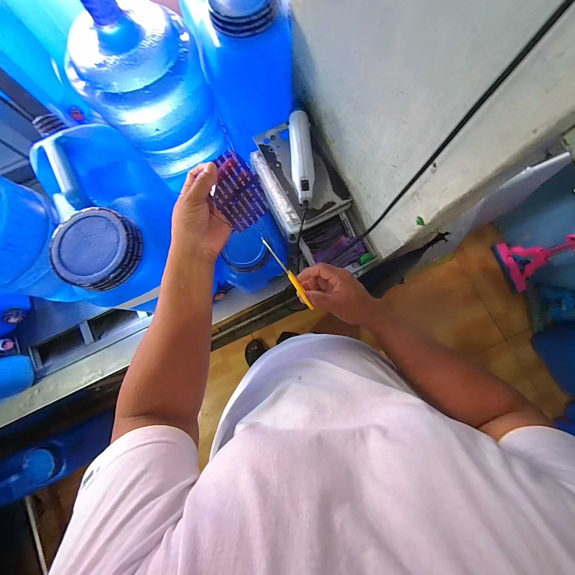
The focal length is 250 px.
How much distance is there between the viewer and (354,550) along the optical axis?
155mm

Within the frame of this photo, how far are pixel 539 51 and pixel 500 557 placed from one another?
32.5 cm

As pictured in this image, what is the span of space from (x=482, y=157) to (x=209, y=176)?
0.968ft

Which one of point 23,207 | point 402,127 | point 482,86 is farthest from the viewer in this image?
point 23,207

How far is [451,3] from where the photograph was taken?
21.1 cm

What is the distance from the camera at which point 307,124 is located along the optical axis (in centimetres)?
52.5

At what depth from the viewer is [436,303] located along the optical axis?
1446mm

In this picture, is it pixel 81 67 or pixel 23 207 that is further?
pixel 23 207

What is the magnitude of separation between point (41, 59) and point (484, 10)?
111.5cm

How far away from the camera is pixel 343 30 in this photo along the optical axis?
0.337 meters

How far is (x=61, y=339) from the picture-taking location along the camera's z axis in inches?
34.08

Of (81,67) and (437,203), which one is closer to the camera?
(437,203)

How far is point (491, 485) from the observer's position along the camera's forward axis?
17.4cm

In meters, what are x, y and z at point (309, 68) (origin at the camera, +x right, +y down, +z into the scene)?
(0.040, -0.400, 0.456)

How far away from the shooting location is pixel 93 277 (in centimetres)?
34.5

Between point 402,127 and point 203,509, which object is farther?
point 402,127

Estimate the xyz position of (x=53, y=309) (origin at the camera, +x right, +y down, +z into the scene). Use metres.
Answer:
(-0.743, 0.070, 0.794)

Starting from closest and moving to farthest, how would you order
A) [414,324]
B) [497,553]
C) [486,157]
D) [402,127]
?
[497,553] < [486,157] < [402,127] < [414,324]

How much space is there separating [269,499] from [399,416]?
152 mm

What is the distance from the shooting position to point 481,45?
205 millimetres

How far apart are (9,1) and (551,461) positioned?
1.294 m

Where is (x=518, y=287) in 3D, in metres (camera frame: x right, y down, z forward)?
(1.330, 0.001, 1.434)

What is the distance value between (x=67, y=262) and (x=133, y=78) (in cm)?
36.6
